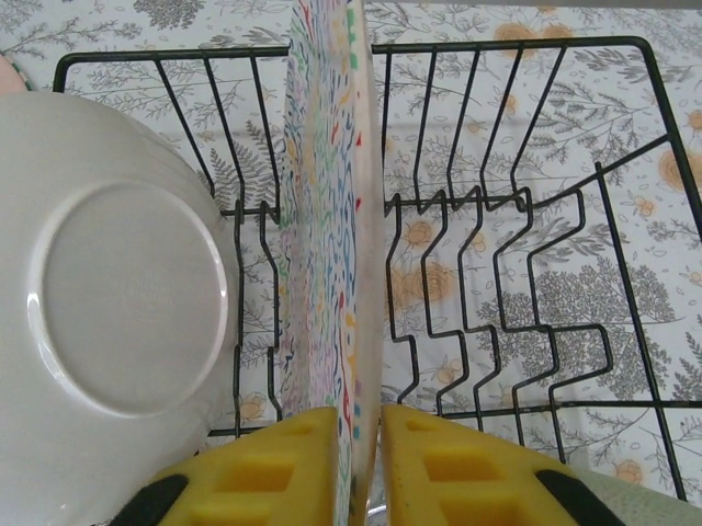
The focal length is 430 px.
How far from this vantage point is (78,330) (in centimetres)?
17.0

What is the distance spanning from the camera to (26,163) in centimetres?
15.7

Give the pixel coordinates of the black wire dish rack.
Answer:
(504, 45)

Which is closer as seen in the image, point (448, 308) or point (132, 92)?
point (448, 308)

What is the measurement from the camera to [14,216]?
0.154 metres

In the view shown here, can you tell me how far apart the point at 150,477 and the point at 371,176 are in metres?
0.194

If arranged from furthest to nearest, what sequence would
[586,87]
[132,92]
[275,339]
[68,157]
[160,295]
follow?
[586,87] → [132,92] → [275,339] → [160,295] → [68,157]

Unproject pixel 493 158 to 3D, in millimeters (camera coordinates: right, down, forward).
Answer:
(114, -86, 351)

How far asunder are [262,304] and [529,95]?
0.939ft

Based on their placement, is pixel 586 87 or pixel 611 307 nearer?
pixel 611 307

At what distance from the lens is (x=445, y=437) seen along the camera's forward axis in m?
0.074

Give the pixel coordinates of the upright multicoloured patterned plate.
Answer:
[328, 220]

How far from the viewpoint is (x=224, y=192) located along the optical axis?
13.00 inches

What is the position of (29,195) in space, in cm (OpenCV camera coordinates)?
(-12.1, -2.5, 15.8)

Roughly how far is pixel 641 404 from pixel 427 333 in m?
0.144

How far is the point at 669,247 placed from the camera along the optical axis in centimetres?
33.8

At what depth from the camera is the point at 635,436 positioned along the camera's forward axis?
0.975 feet

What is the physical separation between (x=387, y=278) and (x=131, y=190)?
0.602 ft

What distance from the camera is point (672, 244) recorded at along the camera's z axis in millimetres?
339
